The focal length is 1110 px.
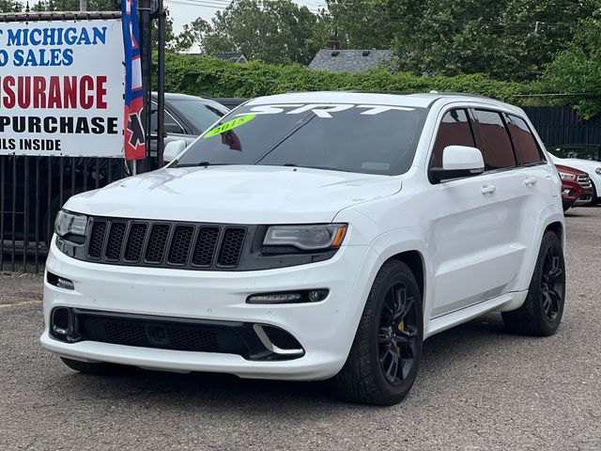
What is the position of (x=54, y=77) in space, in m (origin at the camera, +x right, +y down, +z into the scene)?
(-2.24, -1.35, 10.13)

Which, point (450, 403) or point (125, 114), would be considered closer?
point (450, 403)

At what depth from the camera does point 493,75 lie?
47.0 metres

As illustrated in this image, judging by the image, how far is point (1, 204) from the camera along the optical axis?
419 inches

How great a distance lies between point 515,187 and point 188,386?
9.05 feet

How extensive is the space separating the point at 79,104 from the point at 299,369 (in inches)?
218

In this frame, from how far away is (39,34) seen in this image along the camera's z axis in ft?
33.5

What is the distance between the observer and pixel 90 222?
564 cm

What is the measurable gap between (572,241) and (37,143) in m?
7.92

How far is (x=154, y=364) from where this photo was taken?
5.31 m

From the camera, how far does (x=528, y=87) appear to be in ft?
115

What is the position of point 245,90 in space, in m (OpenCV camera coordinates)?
(-1.60, -3.93, 32.44)

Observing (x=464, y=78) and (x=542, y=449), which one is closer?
(x=542, y=449)

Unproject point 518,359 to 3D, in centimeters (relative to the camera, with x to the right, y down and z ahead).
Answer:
(140, 86, 716)

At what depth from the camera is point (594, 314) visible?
901cm

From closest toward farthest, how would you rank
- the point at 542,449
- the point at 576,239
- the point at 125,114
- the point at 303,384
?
the point at 542,449 < the point at 303,384 < the point at 125,114 < the point at 576,239

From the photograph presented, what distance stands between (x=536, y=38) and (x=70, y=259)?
43.5m

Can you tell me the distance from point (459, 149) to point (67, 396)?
2.58m

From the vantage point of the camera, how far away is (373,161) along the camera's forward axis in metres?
6.43

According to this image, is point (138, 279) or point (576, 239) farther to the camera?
point (576, 239)

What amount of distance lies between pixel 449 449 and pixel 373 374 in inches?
25.4

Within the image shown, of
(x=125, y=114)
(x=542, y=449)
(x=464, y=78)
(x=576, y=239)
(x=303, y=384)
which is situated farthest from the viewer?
(x=464, y=78)

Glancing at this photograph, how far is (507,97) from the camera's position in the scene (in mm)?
34188
